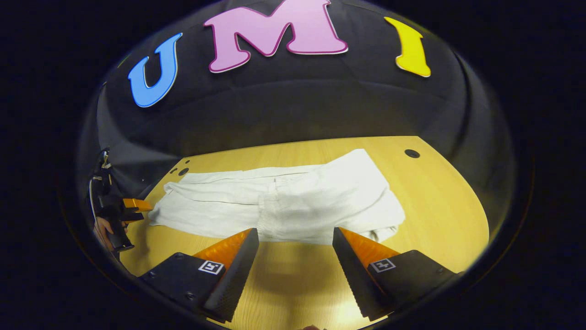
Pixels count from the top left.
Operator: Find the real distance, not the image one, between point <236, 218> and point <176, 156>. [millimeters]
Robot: around 552mm
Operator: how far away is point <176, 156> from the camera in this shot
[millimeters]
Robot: around 535mm
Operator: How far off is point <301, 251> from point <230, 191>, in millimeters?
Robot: around 239mm
